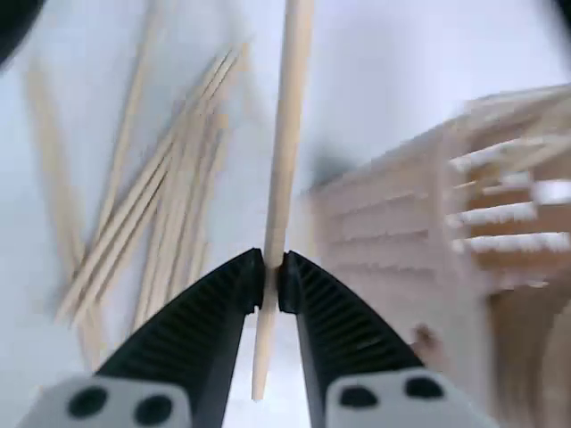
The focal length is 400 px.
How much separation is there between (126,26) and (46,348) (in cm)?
20.0

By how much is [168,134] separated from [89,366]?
0.148 meters

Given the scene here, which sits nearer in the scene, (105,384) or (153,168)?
(105,384)

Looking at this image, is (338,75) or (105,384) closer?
(105,384)

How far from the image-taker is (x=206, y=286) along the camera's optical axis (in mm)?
115

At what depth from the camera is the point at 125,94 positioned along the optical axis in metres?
0.252

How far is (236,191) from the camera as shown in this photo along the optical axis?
27.0 cm

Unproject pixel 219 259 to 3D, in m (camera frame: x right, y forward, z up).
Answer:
(-0.048, 0.264, -0.030)

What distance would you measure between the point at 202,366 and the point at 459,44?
33.5 centimetres

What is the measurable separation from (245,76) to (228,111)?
0.091 feet

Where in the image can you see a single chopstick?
(287, 134)

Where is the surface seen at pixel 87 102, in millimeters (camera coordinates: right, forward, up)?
(-125, 247, 69)

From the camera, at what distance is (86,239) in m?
0.243

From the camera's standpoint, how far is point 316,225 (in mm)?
281

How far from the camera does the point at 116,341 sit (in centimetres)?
24.4

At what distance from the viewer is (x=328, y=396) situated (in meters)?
0.076

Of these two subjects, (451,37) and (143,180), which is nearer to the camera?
(143,180)

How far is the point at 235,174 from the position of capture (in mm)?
271
